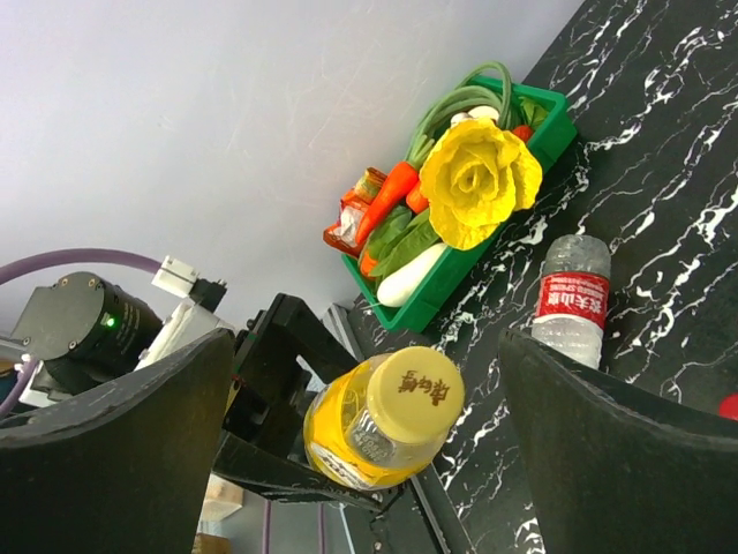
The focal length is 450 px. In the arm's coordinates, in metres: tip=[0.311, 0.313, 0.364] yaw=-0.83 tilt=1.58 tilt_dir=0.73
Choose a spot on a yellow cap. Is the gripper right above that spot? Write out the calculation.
Yellow cap: at (416, 387)
Where the gripper would land: (726, 516)
Error right in the picture ≈ 0.007 m, after correcting for the viewing angle (in raw pixels, the point is left of the landing spot)
Error up in the picture ≈ -0.015 m, after correcting for the viewing angle (in raw pixels, the point is above the landing spot)
Picture right, in the arm's axes = (cos(yaw), sin(yaw)) = (cos(-0.83), sin(-0.83)) = (0.675, -0.738)
Picture up, in the arm's axes = (-sin(yaw), cos(yaw)) = (0.738, 0.675)
Move = error right * picture right + error up * picture up = 0.007 * (0.675, -0.738) + (-0.015) * (0.738, 0.675) = (-0.006, -0.015) m
Goal = tip + move = (0.311, 0.313) + (-0.006, -0.015) = (0.305, 0.298) m
Length of the move = sqrt((-0.006)^2 + (-0.015)^2) = 0.016 m
Lined up (within 0.02 m)? 0.016 < 0.02, so yes
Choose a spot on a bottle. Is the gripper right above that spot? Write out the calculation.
Bottle: at (574, 285)
Where the gripper would land: (726, 516)
Error right in the picture ≈ -0.019 m
Error up in the picture ≈ 0.195 m
Picture right, in the arm's axes = (cos(yaw), sin(yaw)) = (cos(-0.83), sin(-0.83)) = (0.675, -0.738)
Picture up, in the arm's axes = (-sin(yaw), cos(yaw)) = (0.738, 0.675)
Move = error right * picture right + error up * picture up = -0.019 * (0.675, -0.738) + 0.195 * (0.738, 0.675) = (0.131, 0.146) m
Goal = tip + move = (0.311, 0.313) + (0.131, 0.146) = (0.442, 0.459) m
Length of the move = sqrt(0.131^2 + 0.146^2) = 0.196 m
Lined up (within 0.02 m)? 0.196 >= 0.02, so no
